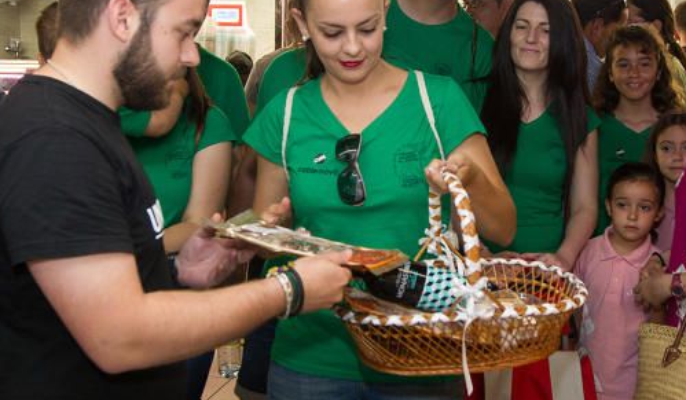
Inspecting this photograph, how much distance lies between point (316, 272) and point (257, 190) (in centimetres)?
72

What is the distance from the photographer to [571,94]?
10.8 feet

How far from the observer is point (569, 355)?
2.98 meters

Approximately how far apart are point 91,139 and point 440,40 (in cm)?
202

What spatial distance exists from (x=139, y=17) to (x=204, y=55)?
185 cm

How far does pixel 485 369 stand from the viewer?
200cm

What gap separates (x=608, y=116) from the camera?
3.94 m

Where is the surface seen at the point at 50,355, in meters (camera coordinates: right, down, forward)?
(-0.47, 0.25, 1.72)

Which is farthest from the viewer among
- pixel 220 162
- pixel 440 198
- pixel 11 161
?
pixel 220 162

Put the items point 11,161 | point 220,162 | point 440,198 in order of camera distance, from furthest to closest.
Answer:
point 220,162 > point 440,198 > point 11,161

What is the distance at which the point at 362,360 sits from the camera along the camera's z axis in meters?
2.21

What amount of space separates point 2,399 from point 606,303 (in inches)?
80.7

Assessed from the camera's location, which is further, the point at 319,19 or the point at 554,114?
the point at 554,114

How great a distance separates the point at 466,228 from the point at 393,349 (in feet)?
0.89

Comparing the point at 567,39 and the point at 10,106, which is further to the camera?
the point at 567,39

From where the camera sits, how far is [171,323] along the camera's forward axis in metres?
1.65

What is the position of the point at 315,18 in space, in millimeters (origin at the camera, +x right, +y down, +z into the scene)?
(-61, -402, 2364)

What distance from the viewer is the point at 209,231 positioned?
2196 mm

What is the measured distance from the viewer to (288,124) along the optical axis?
2.50 meters

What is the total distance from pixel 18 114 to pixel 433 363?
2.91ft

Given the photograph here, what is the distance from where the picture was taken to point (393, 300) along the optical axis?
2.12 metres

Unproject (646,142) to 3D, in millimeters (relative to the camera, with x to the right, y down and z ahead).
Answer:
(1085, -206, 3797)

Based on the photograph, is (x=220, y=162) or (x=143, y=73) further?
(x=220, y=162)
